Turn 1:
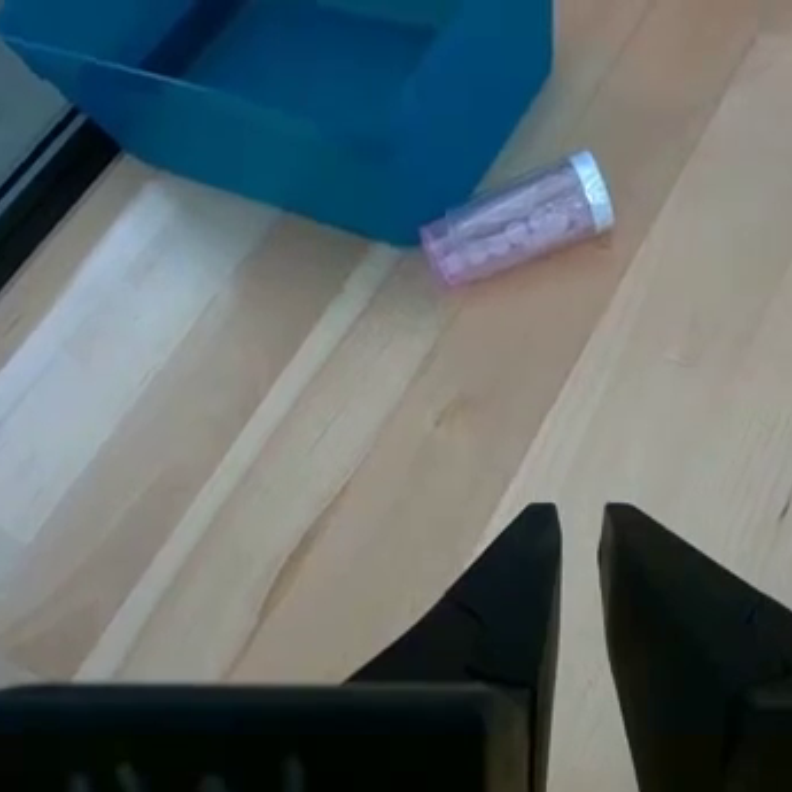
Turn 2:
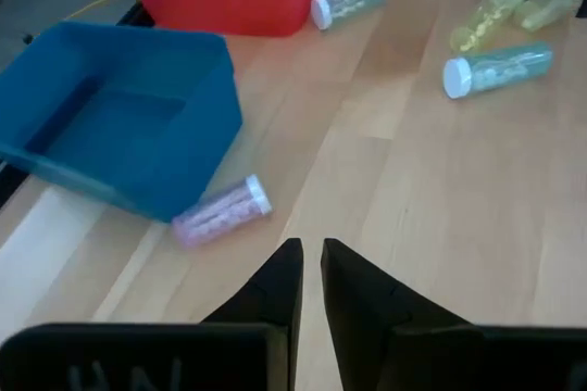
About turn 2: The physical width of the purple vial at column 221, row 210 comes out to 2.4 centimetres.
